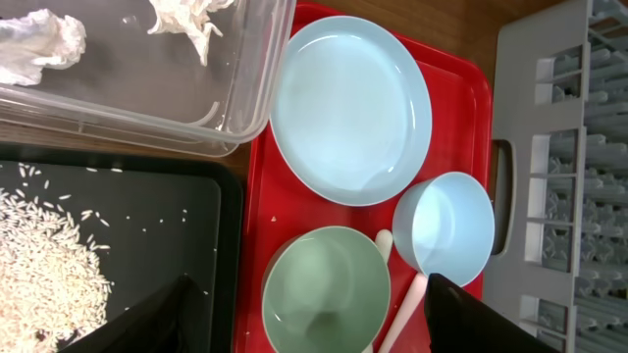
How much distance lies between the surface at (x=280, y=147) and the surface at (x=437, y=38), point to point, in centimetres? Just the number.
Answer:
25.3
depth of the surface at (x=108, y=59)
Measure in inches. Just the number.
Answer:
9.4
